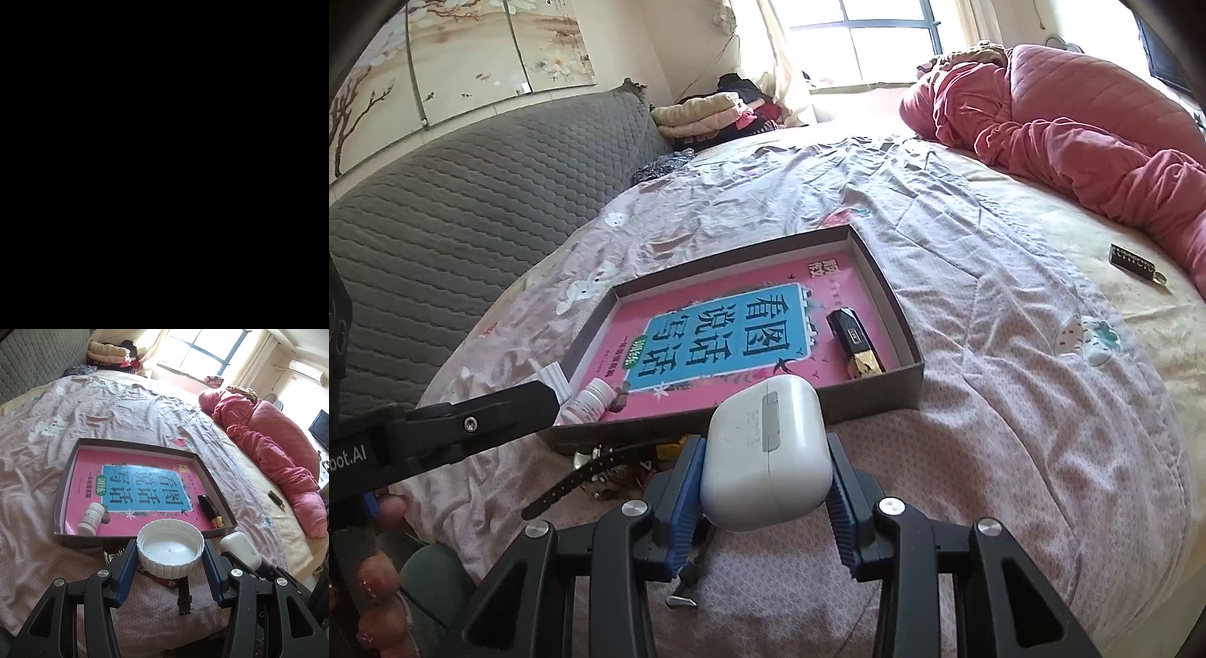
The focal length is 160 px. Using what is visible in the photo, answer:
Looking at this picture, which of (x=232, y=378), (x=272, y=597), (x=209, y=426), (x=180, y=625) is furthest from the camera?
(x=232, y=378)

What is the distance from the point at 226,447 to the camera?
27.25 inches

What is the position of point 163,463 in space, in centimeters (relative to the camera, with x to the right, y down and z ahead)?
(-0.2, -7.4, 37.8)

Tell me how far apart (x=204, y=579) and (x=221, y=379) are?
3283 mm

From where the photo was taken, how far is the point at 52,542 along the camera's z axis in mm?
157

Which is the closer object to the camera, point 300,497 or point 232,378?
point 300,497

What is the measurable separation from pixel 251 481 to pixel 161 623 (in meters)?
0.559

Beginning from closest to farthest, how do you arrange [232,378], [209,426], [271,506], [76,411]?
1. [76,411]
2. [271,506]
3. [209,426]
4. [232,378]

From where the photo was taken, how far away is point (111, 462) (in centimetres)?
31.5

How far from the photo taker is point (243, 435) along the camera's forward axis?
75.8 centimetres

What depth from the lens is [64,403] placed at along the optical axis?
0.416 metres

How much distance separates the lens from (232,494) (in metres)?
0.408

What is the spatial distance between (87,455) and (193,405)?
0.859 metres

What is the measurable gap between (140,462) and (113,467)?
67 millimetres

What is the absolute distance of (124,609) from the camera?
0.494 ft

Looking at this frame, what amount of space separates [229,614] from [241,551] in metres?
0.138

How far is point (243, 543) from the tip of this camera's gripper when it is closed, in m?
0.102

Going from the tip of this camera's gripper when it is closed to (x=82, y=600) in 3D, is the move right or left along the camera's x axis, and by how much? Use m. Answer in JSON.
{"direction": "left", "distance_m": 0.051}

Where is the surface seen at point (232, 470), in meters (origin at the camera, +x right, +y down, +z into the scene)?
(0.238, -0.085, 0.514)

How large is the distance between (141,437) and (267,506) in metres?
0.469

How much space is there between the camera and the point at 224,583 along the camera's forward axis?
2.63 inches

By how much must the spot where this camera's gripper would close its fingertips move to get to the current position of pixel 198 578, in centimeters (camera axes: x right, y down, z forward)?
(4.8, 9.3, 9.1)

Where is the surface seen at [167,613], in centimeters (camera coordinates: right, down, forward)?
(0.1, 15.8, 16.2)

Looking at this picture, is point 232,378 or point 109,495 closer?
point 109,495

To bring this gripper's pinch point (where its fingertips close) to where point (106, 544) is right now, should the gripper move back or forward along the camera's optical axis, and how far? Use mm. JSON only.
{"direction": "forward", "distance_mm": 61}

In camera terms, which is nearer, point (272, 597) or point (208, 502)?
point (272, 597)

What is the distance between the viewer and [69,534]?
15.8 centimetres
